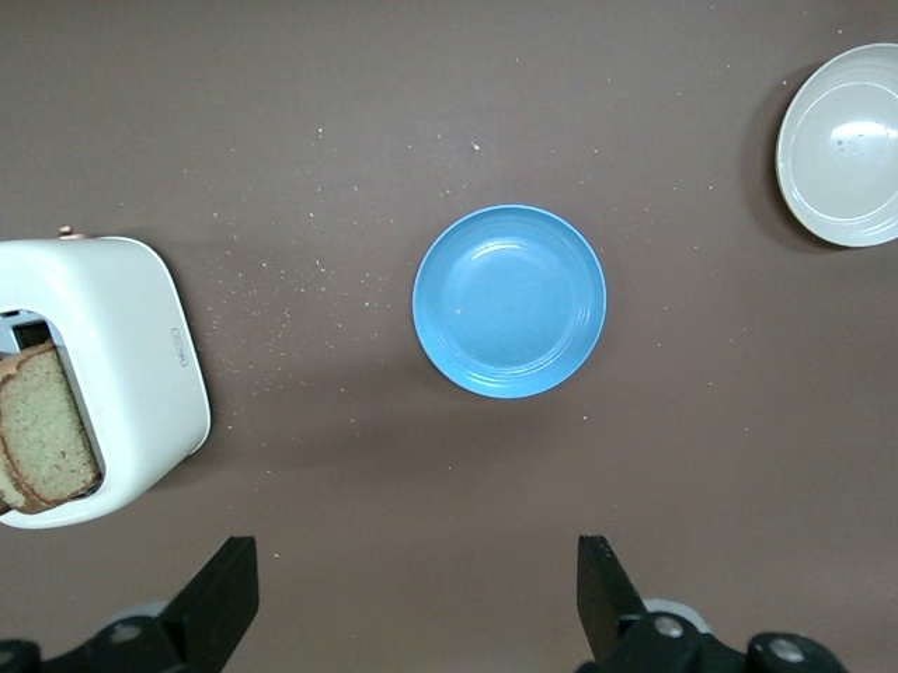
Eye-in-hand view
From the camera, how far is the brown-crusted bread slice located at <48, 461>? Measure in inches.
14.6
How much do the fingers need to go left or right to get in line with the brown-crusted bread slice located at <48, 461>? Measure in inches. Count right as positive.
-10.6
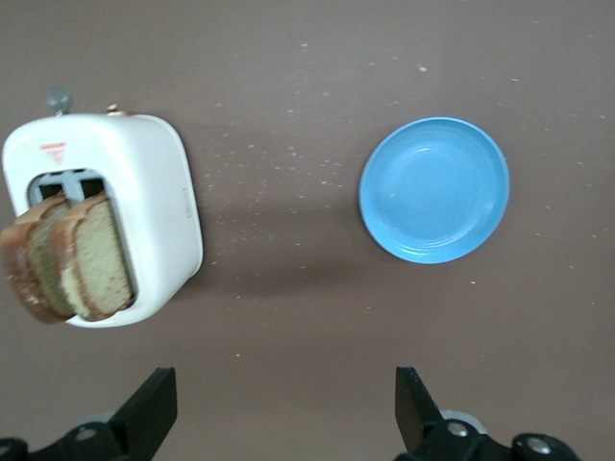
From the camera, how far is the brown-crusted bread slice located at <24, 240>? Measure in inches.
11.9
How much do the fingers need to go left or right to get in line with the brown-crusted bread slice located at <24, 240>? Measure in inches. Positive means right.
-8.9
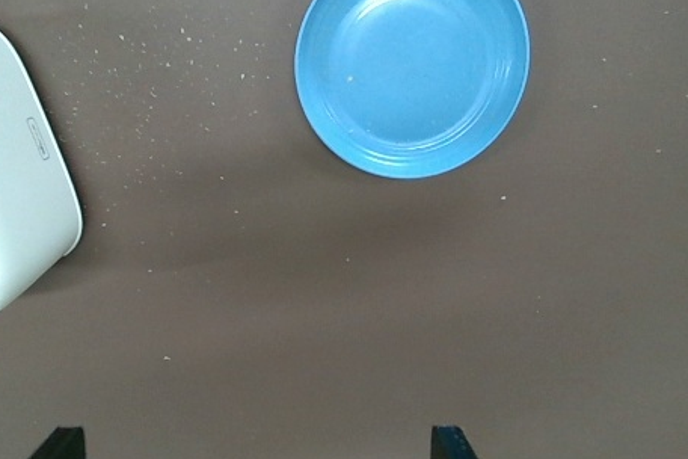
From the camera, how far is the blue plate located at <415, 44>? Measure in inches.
19.9
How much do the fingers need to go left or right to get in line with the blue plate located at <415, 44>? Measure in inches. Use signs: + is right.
+4.4
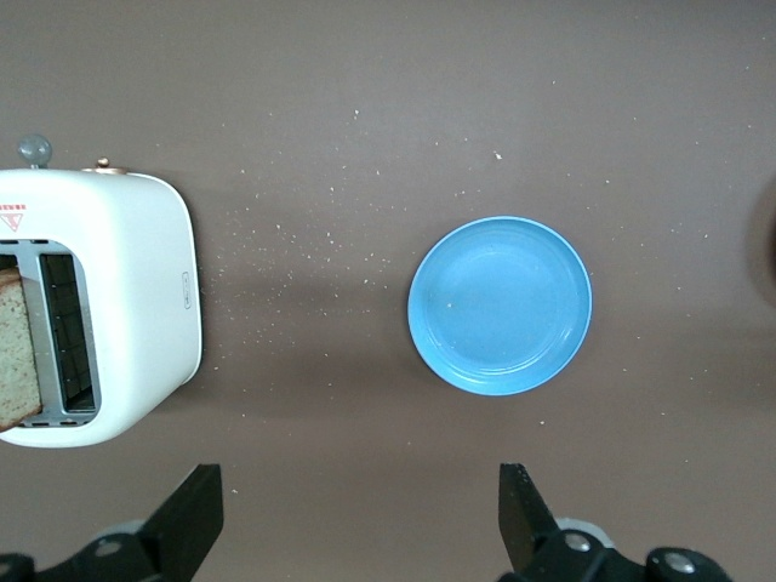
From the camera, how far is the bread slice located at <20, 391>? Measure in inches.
13.7
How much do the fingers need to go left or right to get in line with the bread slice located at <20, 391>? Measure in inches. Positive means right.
-10.6
